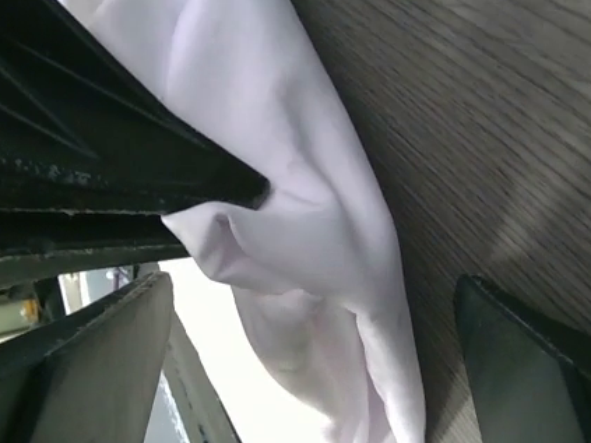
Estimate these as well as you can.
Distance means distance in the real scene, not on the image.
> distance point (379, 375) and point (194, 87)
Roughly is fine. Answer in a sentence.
Going straight from point (379, 375) to point (194, 87) covers 10 centimetres.
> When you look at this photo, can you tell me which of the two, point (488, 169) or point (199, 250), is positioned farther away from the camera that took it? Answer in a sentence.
Measured from the camera, the farther of point (488, 169) and point (199, 250) is point (488, 169).
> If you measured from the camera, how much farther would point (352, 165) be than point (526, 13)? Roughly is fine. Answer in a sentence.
Depth-wise, point (352, 165) exceeds point (526, 13) by 3 centimetres.
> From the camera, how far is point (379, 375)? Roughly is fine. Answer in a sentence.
Seen from the camera, point (379, 375) lies at a depth of 16 centimetres.
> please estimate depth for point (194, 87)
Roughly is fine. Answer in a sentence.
The scene depth at point (194, 87) is 15 centimetres.
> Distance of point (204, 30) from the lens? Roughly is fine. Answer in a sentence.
Point (204, 30) sits 16 centimetres from the camera.
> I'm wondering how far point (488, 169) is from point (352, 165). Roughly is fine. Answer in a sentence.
Point (352, 165) and point (488, 169) sit about 4 centimetres from each other.
